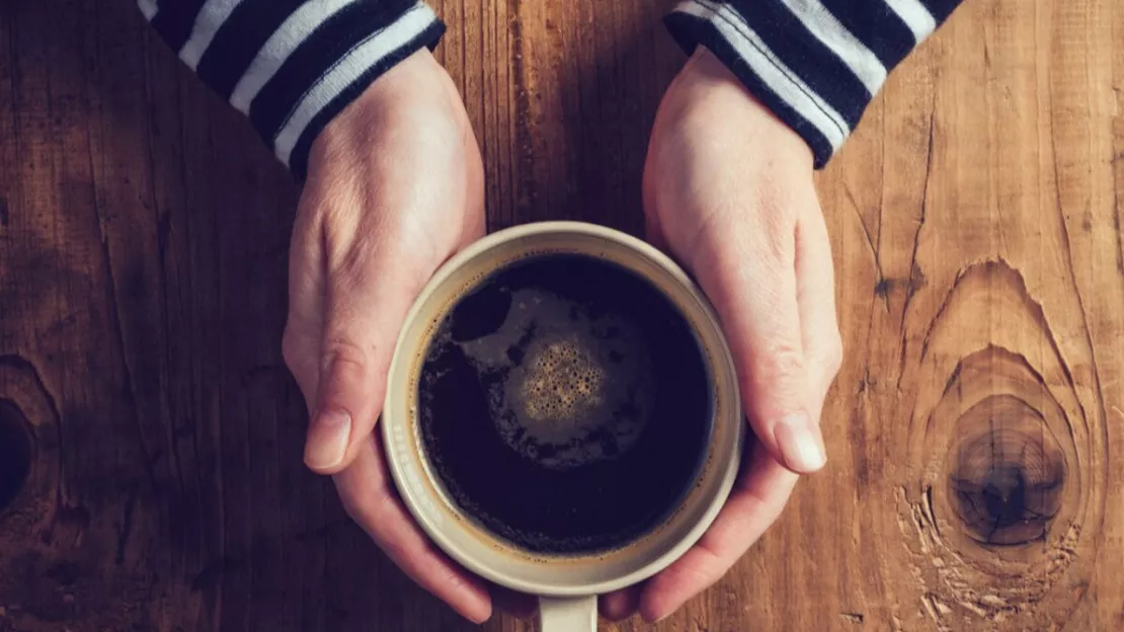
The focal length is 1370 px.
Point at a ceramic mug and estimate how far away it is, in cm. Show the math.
Location: (496, 552)
Endpoints: (540, 225), (580, 630)
Apparent span = √((580 − 540)² + (630 − 225)²) = 407 px
Real span ≈ 10.8 cm
Distance from the camera = focal length × real span ÷ apparent span = 1370 × 10.8 ÷ 407 = 36.4 cm
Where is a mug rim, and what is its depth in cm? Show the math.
Location: (714, 367)
Endpoints: (387, 445), (737, 387)
Apparent span = √((737 − 387)² + (445 − 387)²) = 355 px
Real span ≈ 9.2 cm
Distance from the camera = focal length × real span ÷ apparent span = 1370 × 9.2 ÷ 355 = 35.5 cm
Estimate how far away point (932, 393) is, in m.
0.44
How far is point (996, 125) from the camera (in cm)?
44.0
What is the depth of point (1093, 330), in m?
0.44
